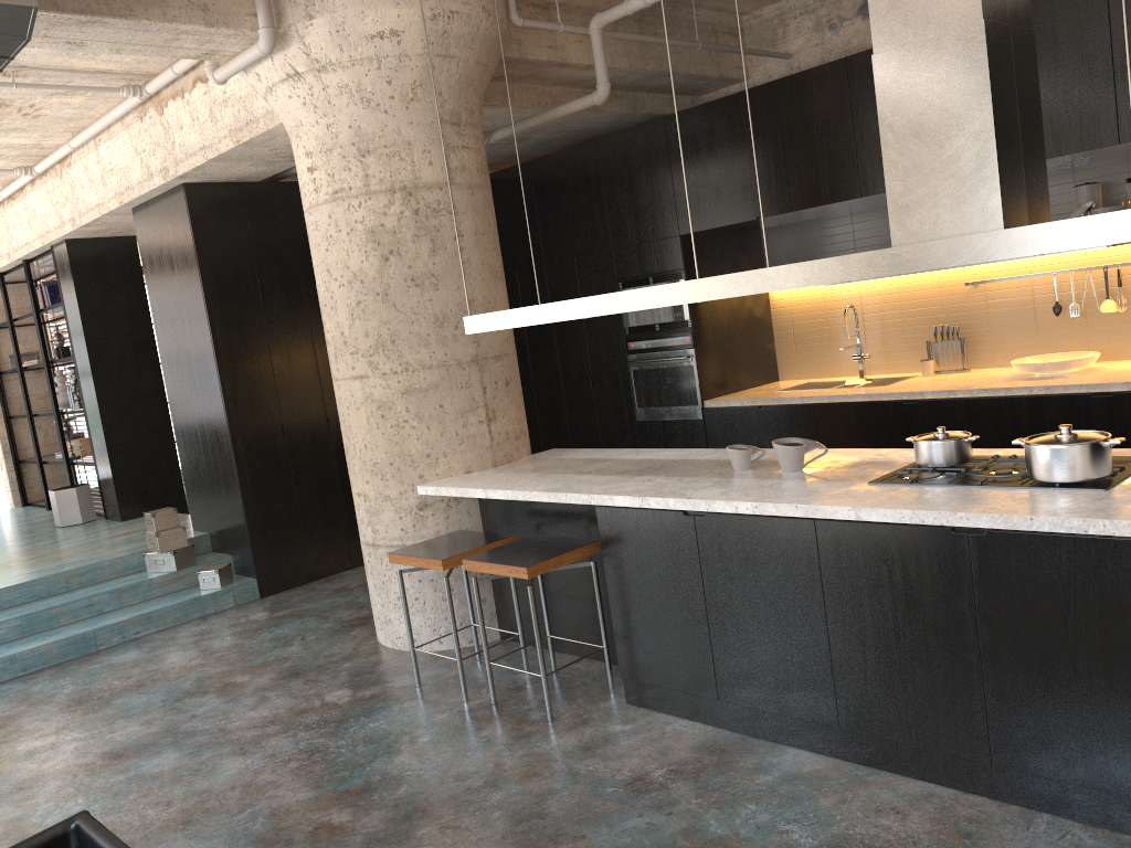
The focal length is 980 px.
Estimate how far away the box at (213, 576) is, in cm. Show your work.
Edges: (198, 580), (232, 574)
Real size ~ 25.4 cm
Apparent size = sqrt((232 - 198)**2 + (580 - 574)**2) = 35 px
Depth = focal length * real size / apparent size = 980 * 25.4 / 35 = 711.2 cm
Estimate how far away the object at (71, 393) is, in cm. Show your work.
Edges: (70, 377), (74, 409)
Real size ~ 34.7 cm
Apparent size = sqrt((74 - 70)**2 + (409 - 377)**2) = 32 px
Depth = focal length * real size / apparent size = 980 * 34.7 / 32 = 1062.7 cm
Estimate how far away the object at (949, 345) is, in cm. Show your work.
Edges: (947, 324), (947, 370)
Real size ~ 31.2 cm
Apparent size = 370 - 324 = 46 px
Depth = focal length * real size / apparent size = 980 * 31.2 / 46 = 664.7 cm
